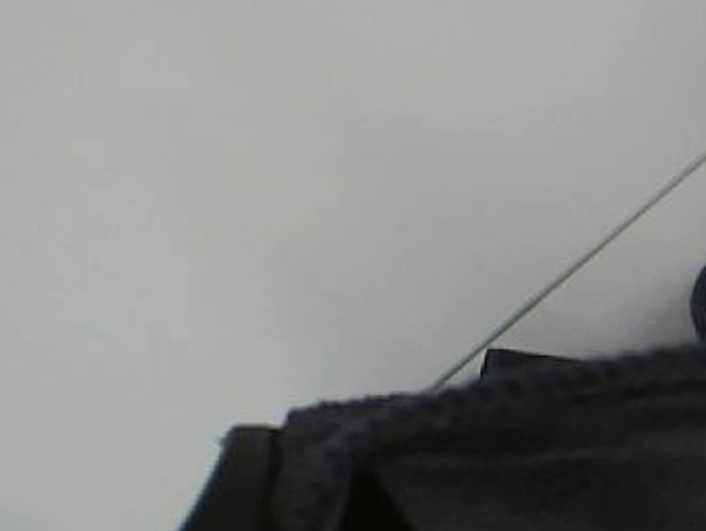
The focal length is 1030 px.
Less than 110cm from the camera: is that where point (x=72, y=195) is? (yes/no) yes
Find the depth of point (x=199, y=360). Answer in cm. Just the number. 59.9
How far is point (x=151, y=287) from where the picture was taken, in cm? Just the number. 63.1
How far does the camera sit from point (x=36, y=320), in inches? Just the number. 25.5
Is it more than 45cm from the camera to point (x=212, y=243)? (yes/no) yes
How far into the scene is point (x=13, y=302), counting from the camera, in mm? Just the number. 659
